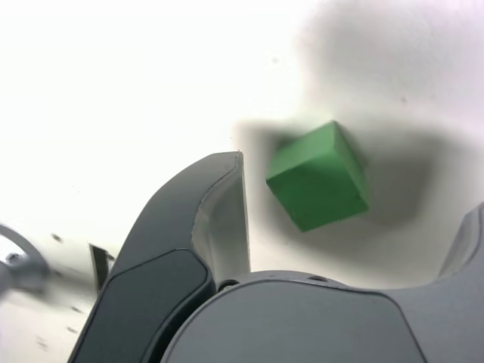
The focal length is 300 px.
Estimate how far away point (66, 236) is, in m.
0.304
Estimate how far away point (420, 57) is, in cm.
14.3
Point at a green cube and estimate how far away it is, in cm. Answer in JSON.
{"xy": [318, 175], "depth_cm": 14.7}
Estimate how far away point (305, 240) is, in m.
0.222
